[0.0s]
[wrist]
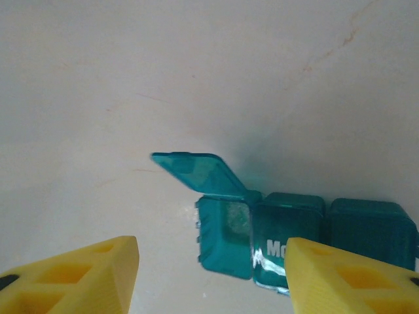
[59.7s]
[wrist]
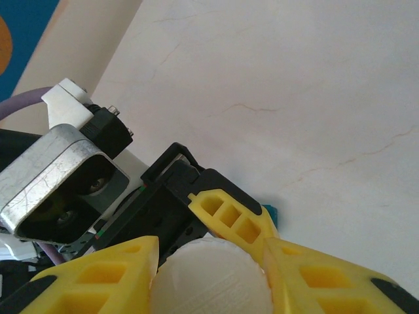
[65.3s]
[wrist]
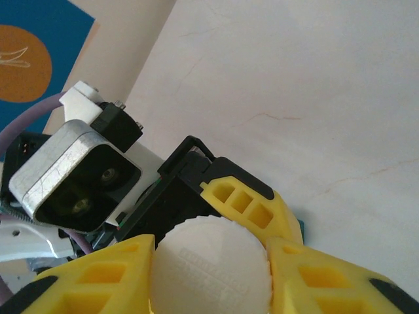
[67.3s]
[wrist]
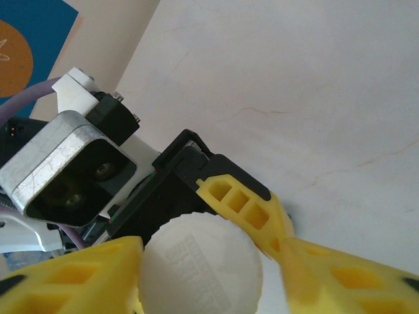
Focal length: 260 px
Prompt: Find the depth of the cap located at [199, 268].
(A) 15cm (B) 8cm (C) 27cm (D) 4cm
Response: (B) 8cm

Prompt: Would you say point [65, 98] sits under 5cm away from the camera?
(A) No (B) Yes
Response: (A) No

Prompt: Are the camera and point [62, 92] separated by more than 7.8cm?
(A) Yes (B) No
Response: (A) Yes

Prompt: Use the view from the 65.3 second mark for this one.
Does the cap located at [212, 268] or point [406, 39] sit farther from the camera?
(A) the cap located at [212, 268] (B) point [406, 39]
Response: (B) point [406, 39]

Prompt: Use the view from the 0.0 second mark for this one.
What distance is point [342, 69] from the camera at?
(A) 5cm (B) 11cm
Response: (B) 11cm

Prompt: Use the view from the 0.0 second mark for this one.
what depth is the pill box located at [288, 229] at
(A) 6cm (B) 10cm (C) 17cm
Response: (B) 10cm

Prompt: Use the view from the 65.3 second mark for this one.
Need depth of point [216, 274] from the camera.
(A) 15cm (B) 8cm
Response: (B) 8cm

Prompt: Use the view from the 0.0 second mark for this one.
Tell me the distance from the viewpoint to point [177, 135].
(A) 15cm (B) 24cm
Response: (A) 15cm

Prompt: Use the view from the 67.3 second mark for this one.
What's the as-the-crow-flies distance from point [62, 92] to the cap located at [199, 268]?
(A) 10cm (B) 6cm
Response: (A) 10cm

